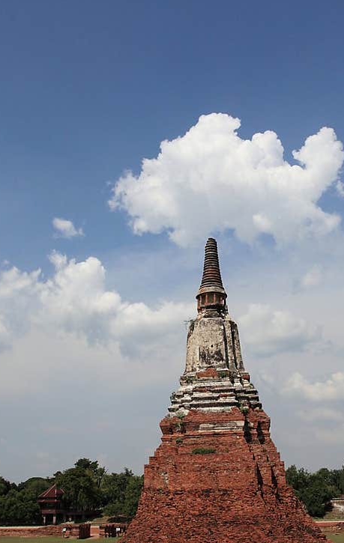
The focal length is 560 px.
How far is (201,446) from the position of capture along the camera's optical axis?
24463 mm

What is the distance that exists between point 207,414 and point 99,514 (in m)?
37.5

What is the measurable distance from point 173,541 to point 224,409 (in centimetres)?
738

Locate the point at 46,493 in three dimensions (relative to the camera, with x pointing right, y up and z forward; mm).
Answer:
(-11258, -20352, 51259)

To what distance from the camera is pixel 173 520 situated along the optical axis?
2109 cm

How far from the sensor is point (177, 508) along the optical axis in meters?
21.5

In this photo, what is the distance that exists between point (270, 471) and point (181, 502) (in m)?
4.71

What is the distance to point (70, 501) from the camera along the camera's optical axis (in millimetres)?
55508

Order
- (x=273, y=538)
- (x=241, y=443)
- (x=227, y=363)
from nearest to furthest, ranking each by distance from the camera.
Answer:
(x=273, y=538)
(x=241, y=443)
(x=227, y=363)

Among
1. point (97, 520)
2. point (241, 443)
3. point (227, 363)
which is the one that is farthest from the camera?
point (97, 520)

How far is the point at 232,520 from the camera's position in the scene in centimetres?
2064

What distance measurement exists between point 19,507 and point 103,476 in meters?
19.7

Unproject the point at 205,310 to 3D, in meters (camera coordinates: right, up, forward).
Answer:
(2.04, -2.40, 32.53)

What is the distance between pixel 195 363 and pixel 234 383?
10.5ft

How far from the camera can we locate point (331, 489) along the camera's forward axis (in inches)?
2396

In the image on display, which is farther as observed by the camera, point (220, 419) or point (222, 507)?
point (220, 419)

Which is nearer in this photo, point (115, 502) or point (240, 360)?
point (240, 360)

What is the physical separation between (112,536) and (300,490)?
2399 cm

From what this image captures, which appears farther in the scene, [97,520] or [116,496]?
[116,496]

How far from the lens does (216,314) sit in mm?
32324

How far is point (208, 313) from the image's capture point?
1275 inches

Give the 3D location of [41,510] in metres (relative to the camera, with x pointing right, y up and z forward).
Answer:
(-11.45, -21.38, 50.00)

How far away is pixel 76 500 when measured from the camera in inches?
2185
